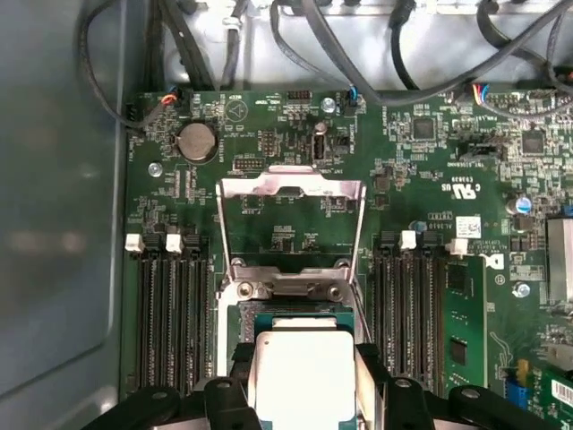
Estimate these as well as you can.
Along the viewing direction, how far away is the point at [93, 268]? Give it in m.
0.168 m
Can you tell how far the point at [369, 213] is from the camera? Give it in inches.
7.4 in
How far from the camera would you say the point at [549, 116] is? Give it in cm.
19.0 cm
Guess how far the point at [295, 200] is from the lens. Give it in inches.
7.5 in
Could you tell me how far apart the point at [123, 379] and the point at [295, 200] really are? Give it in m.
0.132 m
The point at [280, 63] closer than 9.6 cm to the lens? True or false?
false
